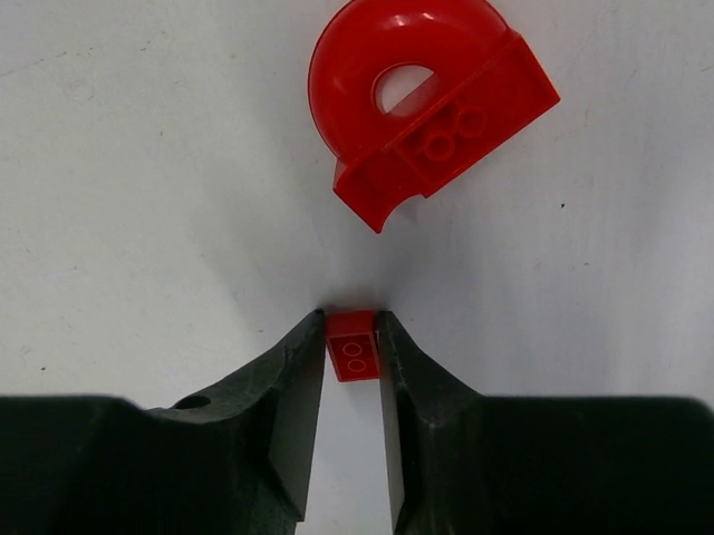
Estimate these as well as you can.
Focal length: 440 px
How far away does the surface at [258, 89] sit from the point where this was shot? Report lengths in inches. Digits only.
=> 4.1
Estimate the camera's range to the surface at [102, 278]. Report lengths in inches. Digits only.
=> 5.5
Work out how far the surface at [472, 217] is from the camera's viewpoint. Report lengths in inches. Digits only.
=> 4.9
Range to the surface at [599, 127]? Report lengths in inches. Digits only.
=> 4.2
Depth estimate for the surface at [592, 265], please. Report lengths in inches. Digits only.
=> 5.2
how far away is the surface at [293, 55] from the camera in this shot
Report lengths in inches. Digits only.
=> 3.9
